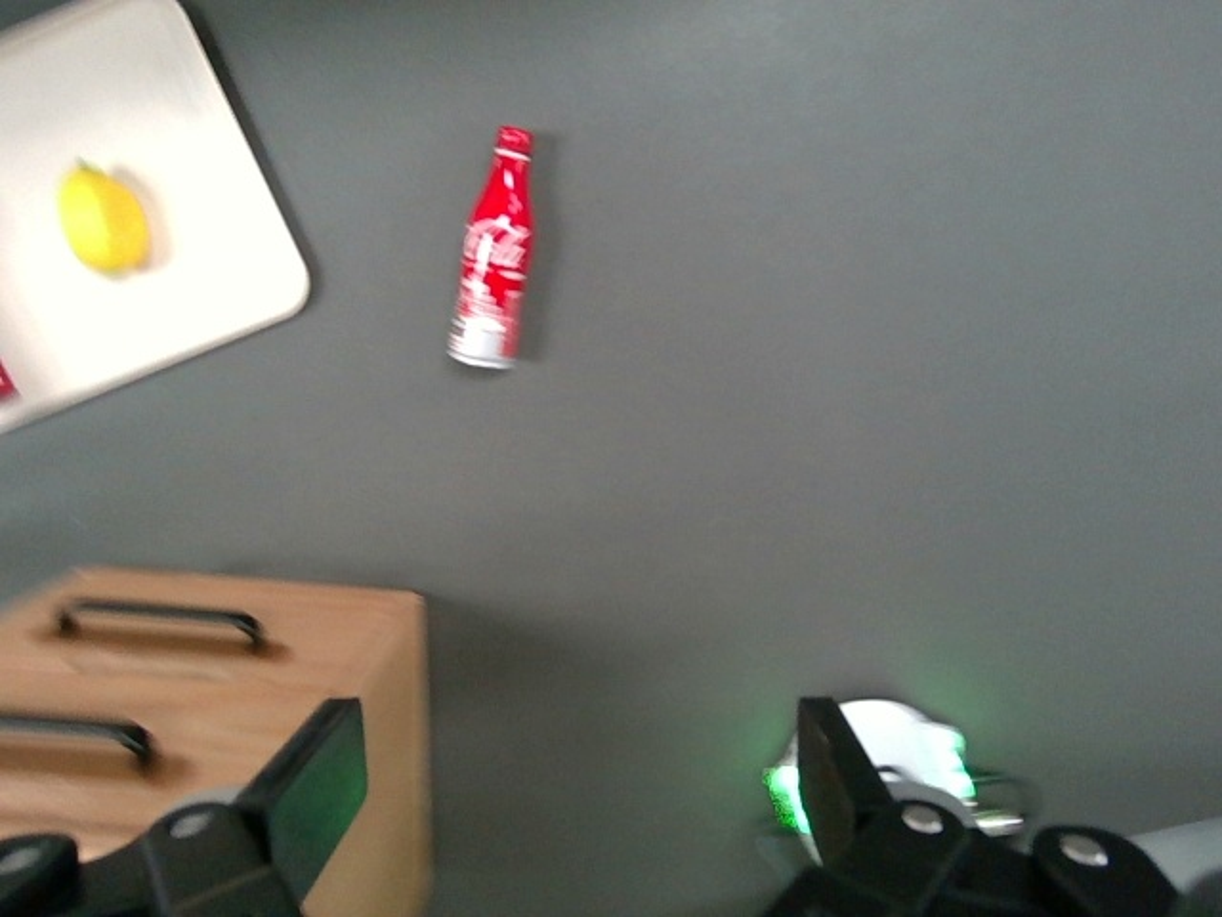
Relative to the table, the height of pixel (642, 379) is 0.0 cm.
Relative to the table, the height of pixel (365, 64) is 0.0 cm.
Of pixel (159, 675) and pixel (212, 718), pixel (159, 675) is lower.
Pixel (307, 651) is 11.1 cm above the table.
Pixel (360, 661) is 11.9 cm above the table.
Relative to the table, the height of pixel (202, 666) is 14.0 cm.
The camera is 64.5 cm above the table.
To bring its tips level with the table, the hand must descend 51.1 cm.
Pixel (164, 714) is 19.9 cm above the table.
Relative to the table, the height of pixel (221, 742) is 22.4 cm.
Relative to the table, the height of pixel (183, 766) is 24.7 cm.
